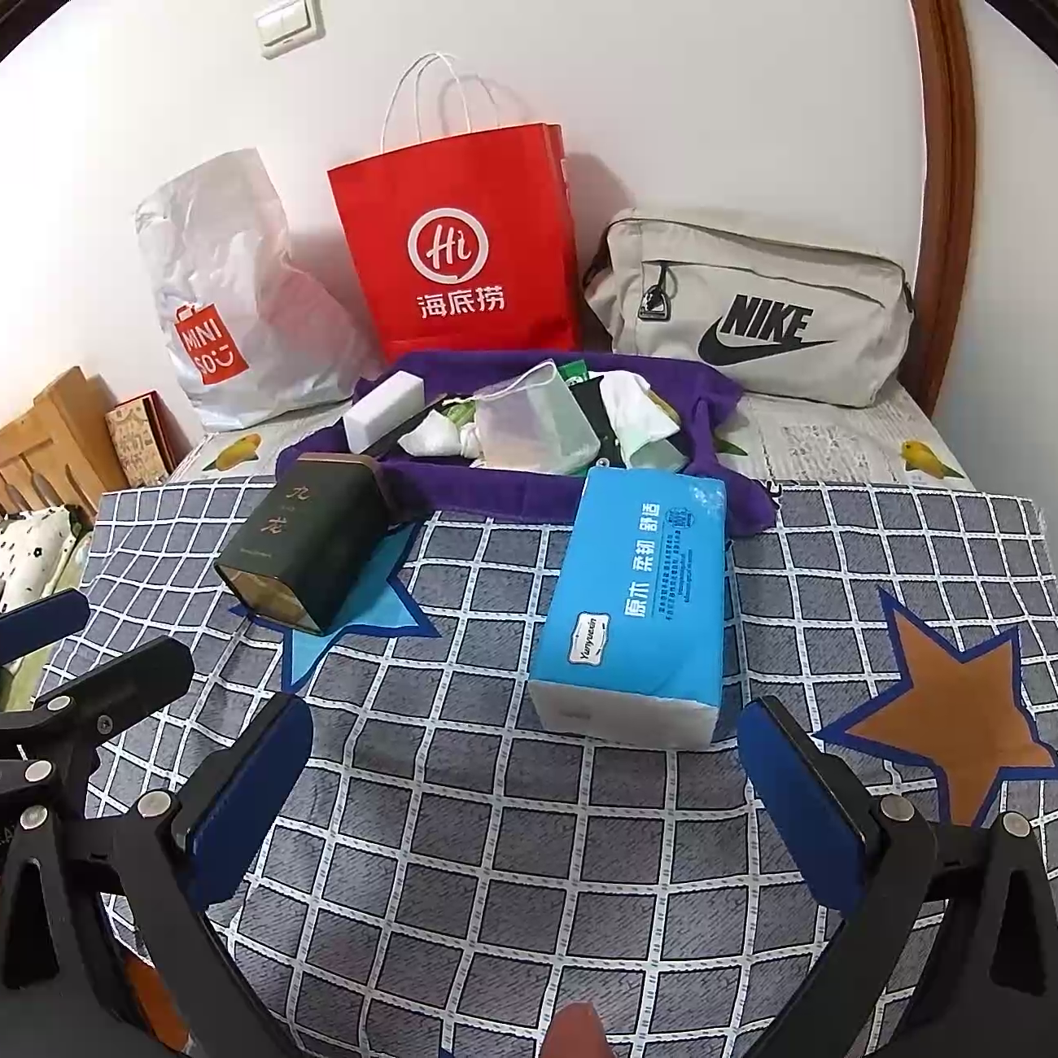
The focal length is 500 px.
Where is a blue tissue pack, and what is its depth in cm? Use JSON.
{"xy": [630, 648], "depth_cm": 21.9}
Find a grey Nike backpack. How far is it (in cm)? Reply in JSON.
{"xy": [789, 313], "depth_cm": 39.7}
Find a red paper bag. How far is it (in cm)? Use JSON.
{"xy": [458, 229], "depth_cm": 42.1}
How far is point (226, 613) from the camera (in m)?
0.339
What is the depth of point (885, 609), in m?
0.270
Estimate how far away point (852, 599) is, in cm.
28.0
